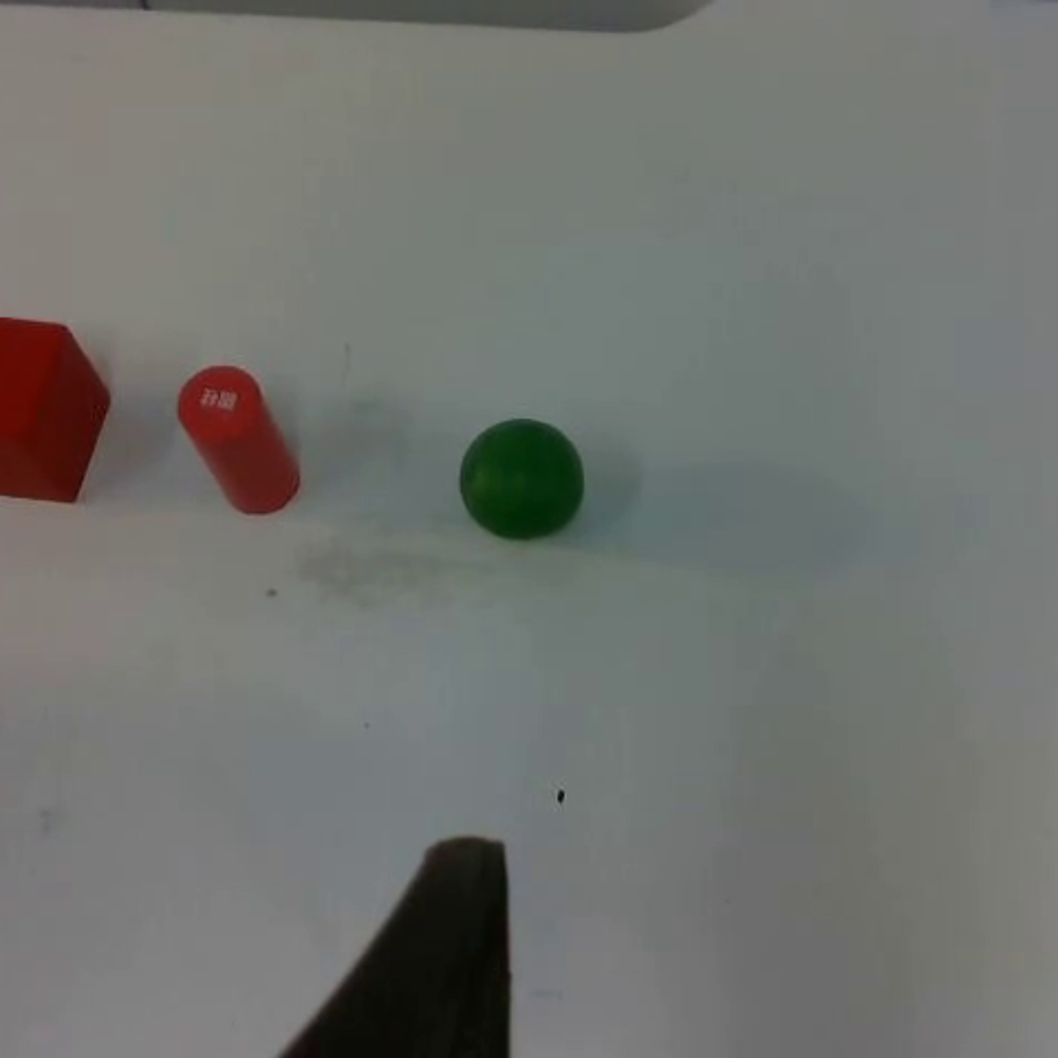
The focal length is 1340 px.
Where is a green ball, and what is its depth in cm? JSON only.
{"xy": [519, 474], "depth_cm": 46.5}
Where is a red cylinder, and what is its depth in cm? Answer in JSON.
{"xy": [225, 419], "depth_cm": 45.4}
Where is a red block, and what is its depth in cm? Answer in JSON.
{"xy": [5, 402], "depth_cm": 47.1}
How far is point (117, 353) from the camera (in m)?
0.54
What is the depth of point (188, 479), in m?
0.51
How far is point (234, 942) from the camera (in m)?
0.44
